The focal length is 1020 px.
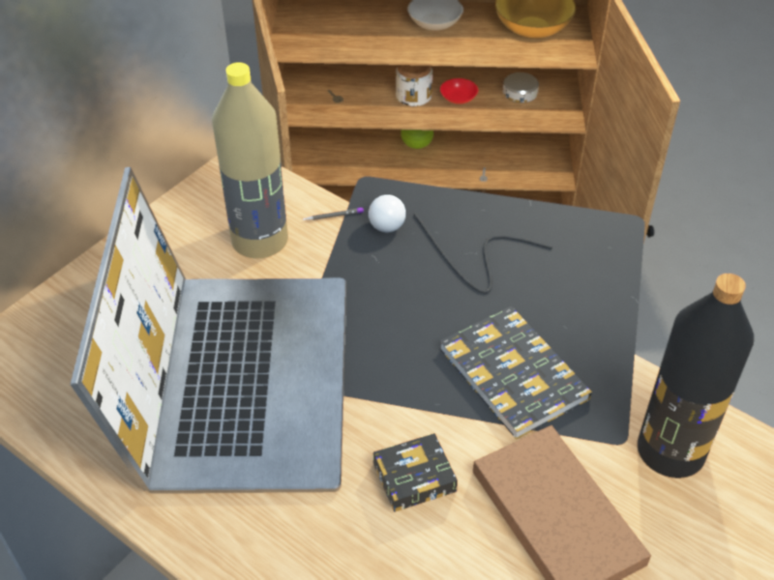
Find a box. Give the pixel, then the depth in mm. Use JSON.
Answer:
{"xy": [414, 472], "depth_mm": 1256}

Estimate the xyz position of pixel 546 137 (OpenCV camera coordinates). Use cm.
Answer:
(41.7, -39.9, 268.0)

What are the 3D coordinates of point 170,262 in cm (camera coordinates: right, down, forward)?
(-30.6, -3.9, 144.6)

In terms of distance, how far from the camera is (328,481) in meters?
1.266

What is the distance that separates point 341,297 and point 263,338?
0.131 m

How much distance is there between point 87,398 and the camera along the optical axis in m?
1.122

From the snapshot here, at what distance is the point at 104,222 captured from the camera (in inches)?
61.51

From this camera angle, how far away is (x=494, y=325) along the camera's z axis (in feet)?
4.694

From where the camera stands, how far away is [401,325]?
1454mm

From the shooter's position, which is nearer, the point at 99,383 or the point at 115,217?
the point at 99,383

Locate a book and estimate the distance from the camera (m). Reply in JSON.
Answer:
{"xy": [515, 371], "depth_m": 1.375}

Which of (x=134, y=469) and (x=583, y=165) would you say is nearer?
(x=134, y=469)

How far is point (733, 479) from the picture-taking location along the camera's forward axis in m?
1.280

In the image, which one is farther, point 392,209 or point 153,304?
point 392,209

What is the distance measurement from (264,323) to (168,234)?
25.5 cm

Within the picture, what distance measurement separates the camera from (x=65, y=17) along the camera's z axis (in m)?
1.322

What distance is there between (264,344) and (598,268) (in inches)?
20.10

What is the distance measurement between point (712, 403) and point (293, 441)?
1.687 ft

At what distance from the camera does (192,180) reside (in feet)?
5.470
